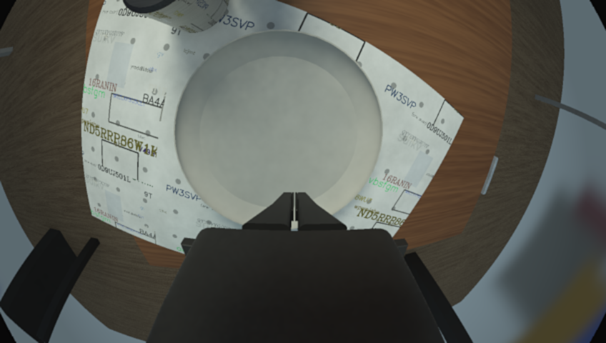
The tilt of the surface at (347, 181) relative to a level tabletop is 25°.
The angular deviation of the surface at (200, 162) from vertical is 68°.
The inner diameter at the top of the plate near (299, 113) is 10.1 inches.
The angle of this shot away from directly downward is 28°.
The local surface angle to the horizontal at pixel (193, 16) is 90°.
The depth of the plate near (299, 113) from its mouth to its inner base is 0.7 inches.
